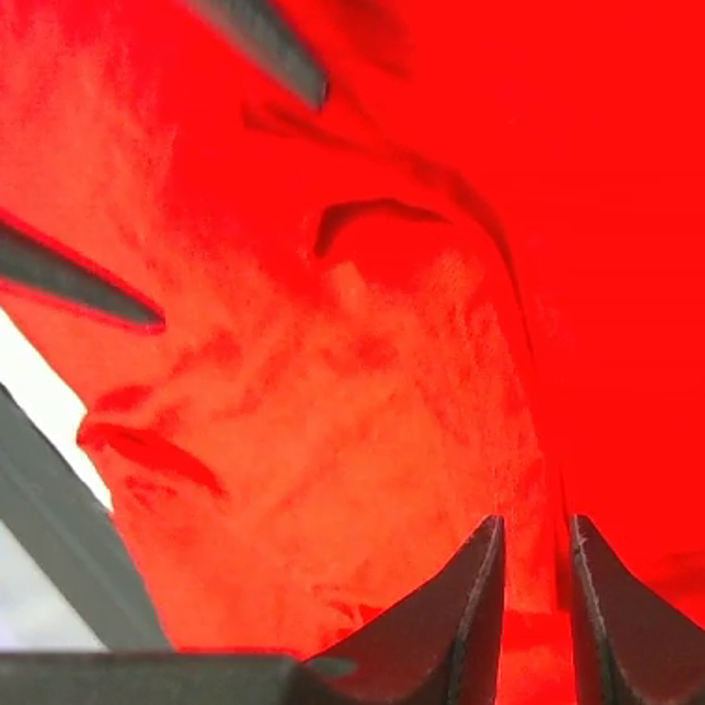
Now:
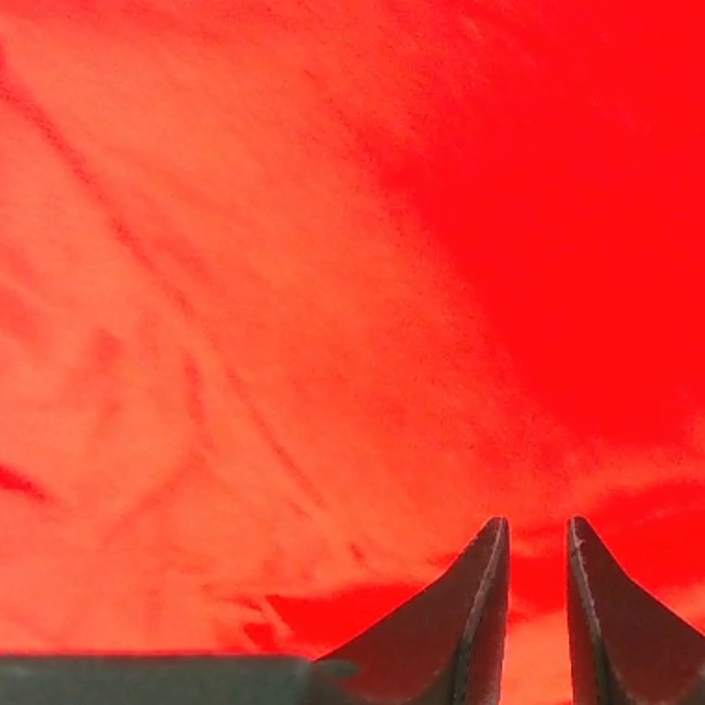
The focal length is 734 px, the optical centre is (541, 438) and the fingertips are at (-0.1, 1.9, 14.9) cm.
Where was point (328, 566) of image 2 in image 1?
[403, 580]
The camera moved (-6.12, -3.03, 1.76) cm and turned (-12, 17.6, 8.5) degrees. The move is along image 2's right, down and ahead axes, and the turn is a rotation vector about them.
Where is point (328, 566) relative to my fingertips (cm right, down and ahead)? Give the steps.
Same point in image 1: (403, 580)
Lens distortion: small
Without the rotation = (403, 580) rotated by (12, -17.6, -8.5) degrees = (167, 469)
Shift in x = 167 - 328 = -161 px
Pixels from centre = 167 - 541 = -374 px
Depth = (focal length · move right - pixels from centre · move ahead) / shift = (734 · (-6.12) - (-374) · 1.76) / (-161) = (-4492.08 - (-658.24)) / (-161) = -3833.84 / (-161) = 23.8 cm
Right of the camera = (x - centre x) · depth / focal length = (328 - 541) · 23.8 / 734 = -6.9 cm
Down from the camera = (y - centre y) · depth / focal length = (566 - 438) · 23.8 / 734 = 4.2 cm
Offset = (right, down, depth) - fingertips = (-6.9, 4.2, 23.8) - (-0.1, 1.9, 14.9) = (-6.8, 2.3, 8.9) cm
Would closing now pinch that exact spot? no
